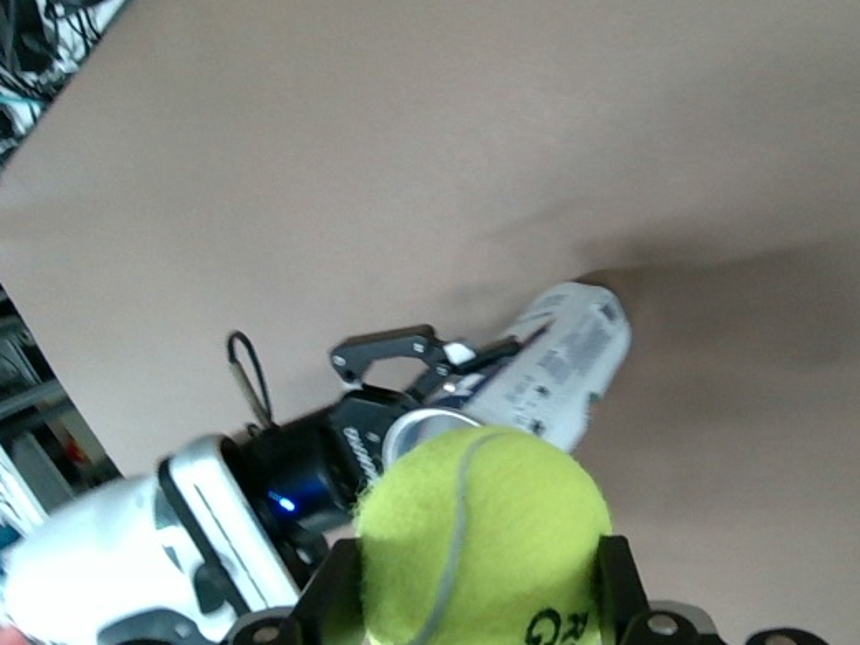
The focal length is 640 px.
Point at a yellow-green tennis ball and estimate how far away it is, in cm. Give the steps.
Pixel: (483, 523)
Endpoints: (365, 580), (594, 562)
Size in pixels = sqrt((594 - 365)**2 + (580 - 562)**2) = 230 px
Physical size ~ 4.9 cm
Distance = focal length * physical size / size in pixels = 640 * 4.9 / 230 = 13.6 cm
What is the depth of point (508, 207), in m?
0.47
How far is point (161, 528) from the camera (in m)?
0.35
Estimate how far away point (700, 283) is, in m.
0.42
